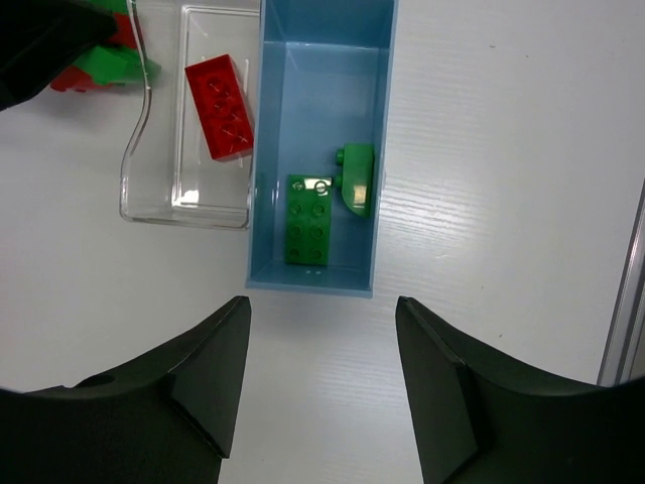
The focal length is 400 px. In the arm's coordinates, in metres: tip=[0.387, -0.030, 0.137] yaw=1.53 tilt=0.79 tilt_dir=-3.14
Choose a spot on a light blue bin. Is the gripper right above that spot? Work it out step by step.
Light blue bin: pixel (323, 61)
Going straight down, the gripper lands at: (332, 263)
Error right in the image: about -0.007 m
Error up in the image: about 0.145 m
Image right, in the arm's axes = (cos(yaw), sin(yaw)) = (cos(1.53), sin(1.53)) = (0.041, 0.999)
Image up, in the arm's axes = (-sin(yaw), cos(yaw)) = (-0.999, 0.041)
Move = error right * image right + error up * image up = -0.007 * (0.041, 0.999) + 0.145 * (-0.999, 0.041) = (-0.145, -0.001) m
Target = tip + move = (0.387, -0.030) + (-0.145, -0.001) = (0.242, -0.031) m
Length of the move = sqrt((-0.145)^2 + (-0.001)^2) = 0.145 m
Lined up (within 0.02 m)? 0.145 >= 0.02, so no
